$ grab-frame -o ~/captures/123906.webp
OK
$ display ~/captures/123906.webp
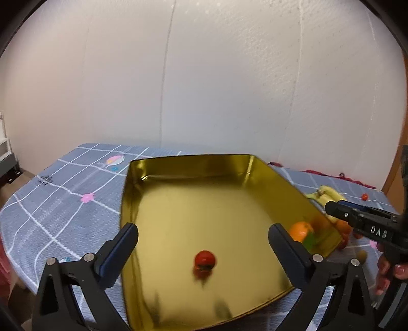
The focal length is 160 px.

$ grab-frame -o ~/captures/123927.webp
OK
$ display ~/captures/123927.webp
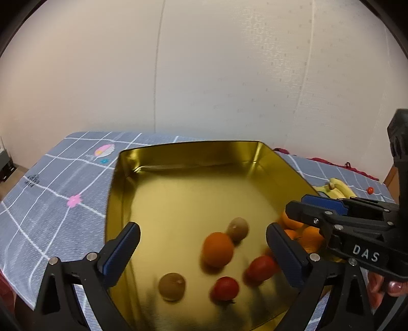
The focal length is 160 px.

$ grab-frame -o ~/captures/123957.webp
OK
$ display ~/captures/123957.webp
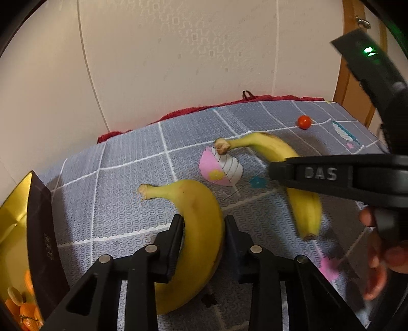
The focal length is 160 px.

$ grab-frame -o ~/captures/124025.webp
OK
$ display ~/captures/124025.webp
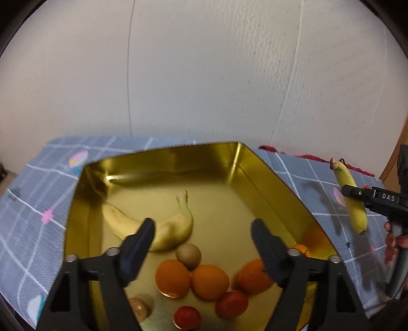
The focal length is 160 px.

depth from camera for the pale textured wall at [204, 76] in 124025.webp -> 29.9 cm.
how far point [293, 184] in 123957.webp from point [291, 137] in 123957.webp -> Estimated: 18.7 cm.
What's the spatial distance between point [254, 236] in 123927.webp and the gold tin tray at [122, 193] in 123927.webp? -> Looks like 19.5 cm.
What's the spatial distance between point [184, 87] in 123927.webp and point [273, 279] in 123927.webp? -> It's about 43.3 cm.
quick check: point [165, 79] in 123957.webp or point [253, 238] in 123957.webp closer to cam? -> Point [253, 238] in 123957.webp is nearer.
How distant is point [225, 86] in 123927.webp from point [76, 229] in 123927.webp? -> Around 42.4 cm, point to point.
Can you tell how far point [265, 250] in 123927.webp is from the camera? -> Roughly 17.2 cm.
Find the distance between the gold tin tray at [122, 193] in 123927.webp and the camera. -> Approximately 20.7 cm.
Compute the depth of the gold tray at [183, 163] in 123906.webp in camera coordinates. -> Close to 31.8 cm.
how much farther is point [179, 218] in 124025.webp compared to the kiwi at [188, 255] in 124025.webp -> Point [179, 218] in 124025.webp is farther by 3.3 cm.
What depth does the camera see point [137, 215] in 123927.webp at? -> Depth: 19.5 cm.
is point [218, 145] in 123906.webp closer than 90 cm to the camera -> Yes
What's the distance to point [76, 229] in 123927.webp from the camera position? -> Close to 15.3 cm.
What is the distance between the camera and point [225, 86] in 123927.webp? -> It's 34.2 cm away.
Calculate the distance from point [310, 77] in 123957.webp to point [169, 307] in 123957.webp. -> Approximately 57.0 cm.
